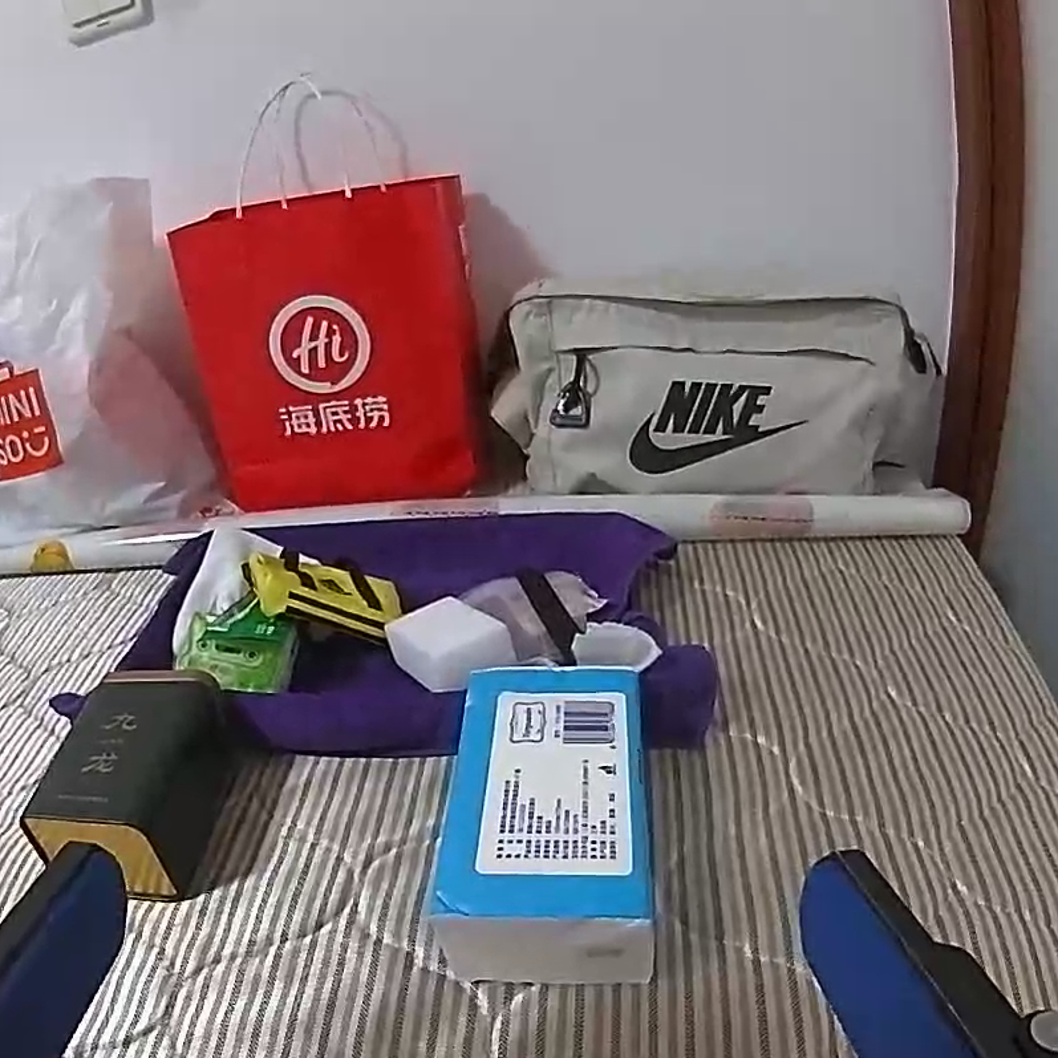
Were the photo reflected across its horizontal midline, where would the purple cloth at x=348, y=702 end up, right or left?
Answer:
Left.
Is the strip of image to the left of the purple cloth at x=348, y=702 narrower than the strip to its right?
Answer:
Yes.
